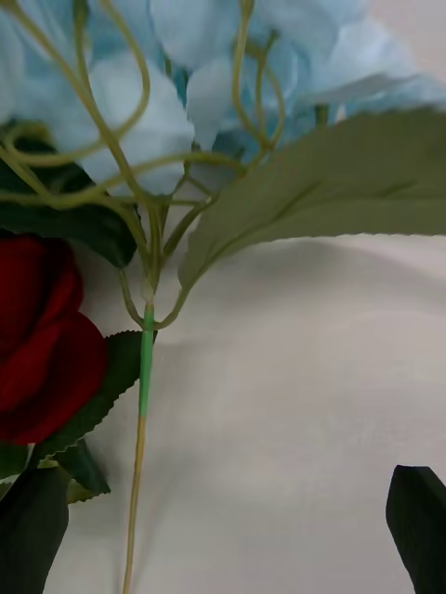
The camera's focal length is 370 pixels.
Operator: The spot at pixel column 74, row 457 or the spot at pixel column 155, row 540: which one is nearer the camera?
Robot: spot at pixel column 74, row 457
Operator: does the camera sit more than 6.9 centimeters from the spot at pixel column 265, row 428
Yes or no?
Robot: Yes.
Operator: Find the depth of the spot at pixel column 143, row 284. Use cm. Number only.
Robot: 15.1
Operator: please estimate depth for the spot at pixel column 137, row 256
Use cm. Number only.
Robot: 15.1
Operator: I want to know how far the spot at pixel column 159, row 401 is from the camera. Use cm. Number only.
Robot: 15.9
